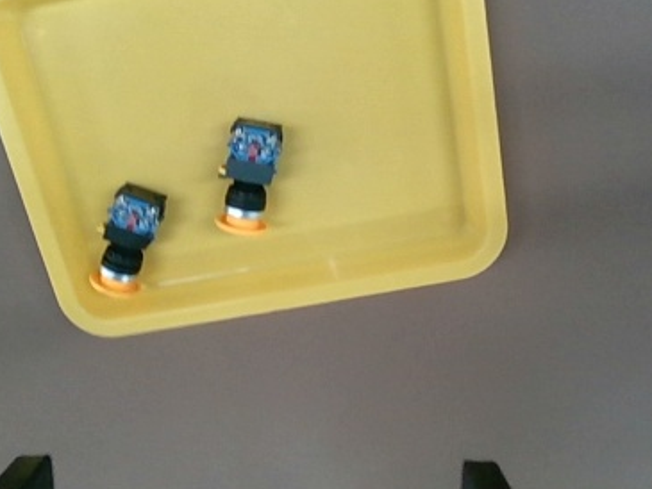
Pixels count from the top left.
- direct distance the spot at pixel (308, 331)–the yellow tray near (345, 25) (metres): 0.23
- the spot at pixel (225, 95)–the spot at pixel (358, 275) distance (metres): 0.16
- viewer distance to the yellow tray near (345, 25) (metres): 0.47
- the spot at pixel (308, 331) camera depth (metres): 0.55
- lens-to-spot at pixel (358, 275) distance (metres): 0.51
